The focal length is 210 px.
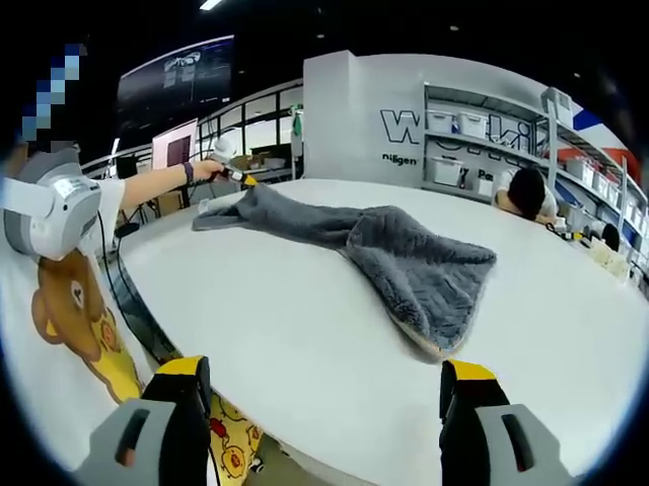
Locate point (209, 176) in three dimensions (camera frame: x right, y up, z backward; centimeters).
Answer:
(-36.3, 26.2, -55.9)

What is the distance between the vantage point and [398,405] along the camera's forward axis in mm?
121

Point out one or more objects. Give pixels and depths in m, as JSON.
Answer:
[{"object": "white counter", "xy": [304, 323], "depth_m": 0.202}]

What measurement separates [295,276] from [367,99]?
286.1 cm

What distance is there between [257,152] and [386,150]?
99.67 inches

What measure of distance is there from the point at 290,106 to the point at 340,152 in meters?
1.701

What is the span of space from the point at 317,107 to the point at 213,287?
10.148 ft

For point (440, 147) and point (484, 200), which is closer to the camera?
point (484, 200)

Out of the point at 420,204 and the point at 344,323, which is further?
the point at 420,204

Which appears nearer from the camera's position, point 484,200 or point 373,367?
point 373,367

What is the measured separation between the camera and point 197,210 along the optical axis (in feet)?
2.285

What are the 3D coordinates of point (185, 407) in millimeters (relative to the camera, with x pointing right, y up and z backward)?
(-51, -54, -51)

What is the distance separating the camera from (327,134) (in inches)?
100.86

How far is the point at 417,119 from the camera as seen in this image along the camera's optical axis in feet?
6.595

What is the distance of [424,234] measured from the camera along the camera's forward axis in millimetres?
296

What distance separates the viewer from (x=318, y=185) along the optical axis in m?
1.006

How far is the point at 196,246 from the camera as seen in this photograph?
37.7 centimetres

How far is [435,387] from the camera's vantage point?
0.128 meters
